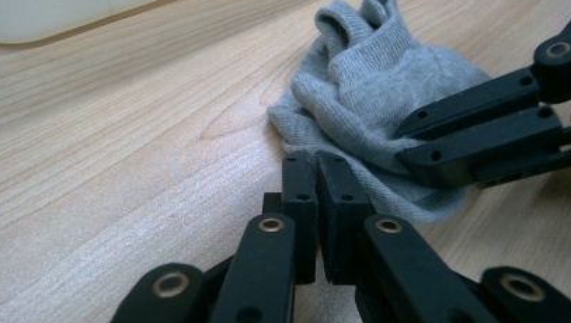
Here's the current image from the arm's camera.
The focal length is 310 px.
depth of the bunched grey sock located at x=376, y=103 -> 102 mm
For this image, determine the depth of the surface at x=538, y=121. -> 78 mm
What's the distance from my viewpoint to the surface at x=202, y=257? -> 97 mm
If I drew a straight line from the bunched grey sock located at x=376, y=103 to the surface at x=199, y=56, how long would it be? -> 89 mm
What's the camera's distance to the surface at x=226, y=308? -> 43 mm
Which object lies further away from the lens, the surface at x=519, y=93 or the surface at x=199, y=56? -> the surface at x=199, y=56
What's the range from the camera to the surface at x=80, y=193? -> 103 mm
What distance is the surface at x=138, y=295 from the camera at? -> 51 mm
